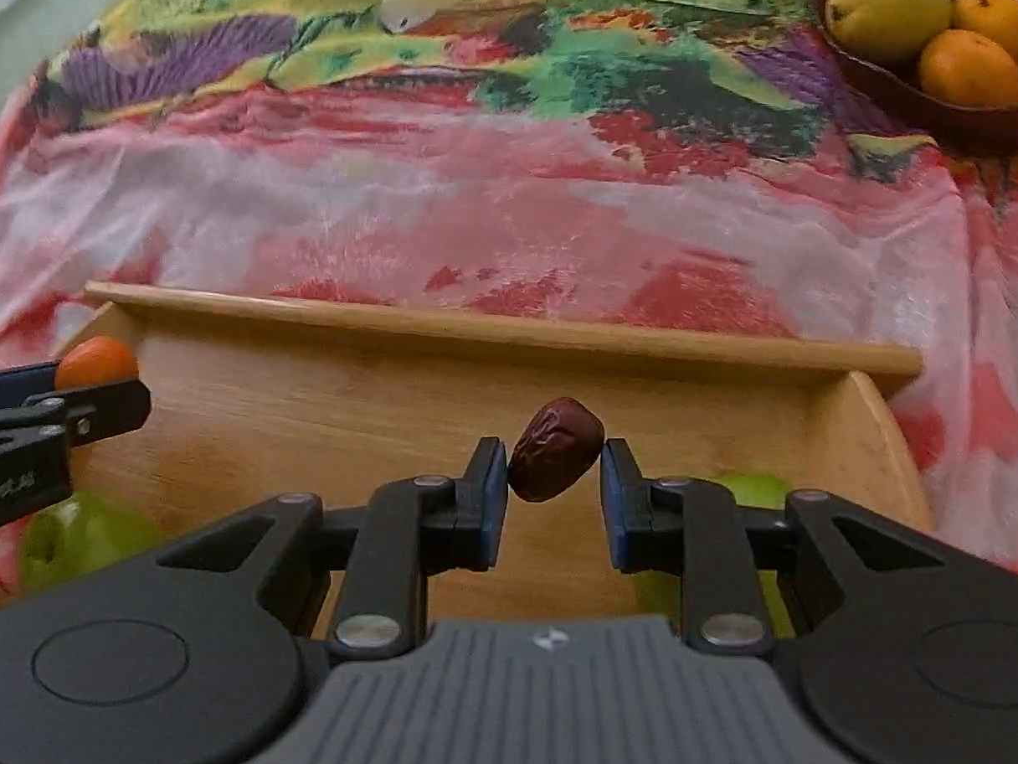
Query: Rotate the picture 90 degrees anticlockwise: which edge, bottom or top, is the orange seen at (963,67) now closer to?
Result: top
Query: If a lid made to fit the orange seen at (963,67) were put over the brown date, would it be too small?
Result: no
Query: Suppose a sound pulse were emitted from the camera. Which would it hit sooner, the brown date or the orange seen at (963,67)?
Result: the brown date
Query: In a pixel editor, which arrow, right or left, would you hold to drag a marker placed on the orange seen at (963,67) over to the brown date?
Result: left
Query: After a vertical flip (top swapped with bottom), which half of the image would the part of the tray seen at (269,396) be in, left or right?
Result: left
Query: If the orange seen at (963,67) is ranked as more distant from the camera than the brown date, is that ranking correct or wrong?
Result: correct
